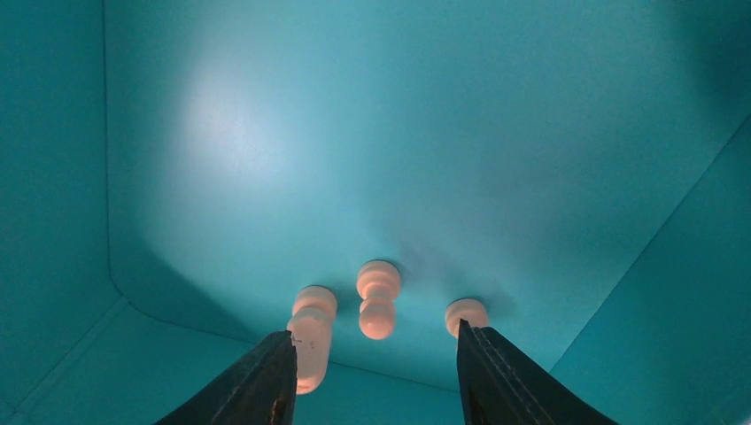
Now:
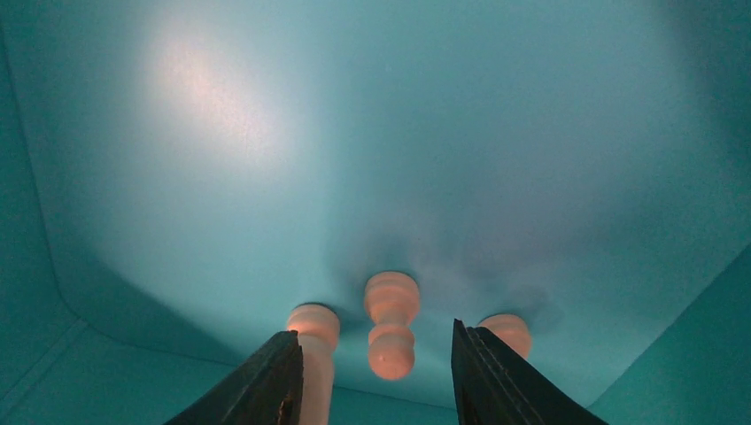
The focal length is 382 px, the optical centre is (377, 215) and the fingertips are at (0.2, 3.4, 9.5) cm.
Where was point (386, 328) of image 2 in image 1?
[374, 300]
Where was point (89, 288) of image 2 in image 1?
[133, 268]
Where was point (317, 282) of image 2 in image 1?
[319, 268]
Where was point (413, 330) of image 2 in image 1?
[395, 306]
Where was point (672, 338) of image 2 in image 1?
[598, 324]
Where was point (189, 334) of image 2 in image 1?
[212, 312]
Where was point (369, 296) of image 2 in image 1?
[361, 279]
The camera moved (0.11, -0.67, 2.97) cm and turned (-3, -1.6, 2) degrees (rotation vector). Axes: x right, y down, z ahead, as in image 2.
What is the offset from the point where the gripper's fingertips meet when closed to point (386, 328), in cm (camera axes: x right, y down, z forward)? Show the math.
Match in image 1: (374, 300)
Lens distortion: small
Without the rotation = (374, 300) rotated by (3, 1.6, -2) degrees = (387, 279)
Parallax in y = 279 - 328 = -49 px
Pixels from centre = 279 - 215 = 64 px
Depth = (focal length · move down - pixels from centre · move ahead) / parallax = (382 · (-0.67) - 64 · 2.97) / (-49) = (-255.94 - 190.08) / (-49) = -446.02 / (-49) = 9.1 cm
Right of the camera = (x - centre x) · depth / focal length = (386 - 377) · 9.1 / 382 = 0.2 cm
Down from the camera = (y - centre y) · depth / focal length = (328 - 215) · 9.1 / 382 = 2.7 cm
From the fingertips = (right, down, depth) - fingertips = (0.2, 2.7, 9.1) - (0.2, 3.4, 9.5) = (0.0, -0.7, -0.4) cm
If I closed now, would that point be between the fingertips? yes
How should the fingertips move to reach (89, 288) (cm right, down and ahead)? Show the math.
Match in image 1: (133, 268)
Lens distortion: small
Without the rotation = (133, 268) rotated by (3, 1.6, -2) degrees = (151, 255)
Parallax in x = 151 - 89 = 62 px
Pixels from centre = 151 - 377 = -226 px
Depth = (focal length · move right - pixels from centre · move ahead) / parallax = (382 · 0.11 - (-226) · 2.97) / 62 = (42.02 - (-671.22)) / 62 = 713.24 / 62 = 11.5 cm
Right of the camera = (x - centre x) · depth / focal length = (89 - 377) · 11.5 / 382 = -8.7 cm
Down from the camera = (y - centre y) · depth / focal length = (288 - 215) · 11.5 / 382 = 2.2 cm
From the fingertips = (right, down, depth) - fingertips = (-8.7, 2.2, 11.5) - (0.2, 3.4, 9.5) = (-8.9, -1.2, 2.0) cm
If I closed now, would that point be between the fingertips? no
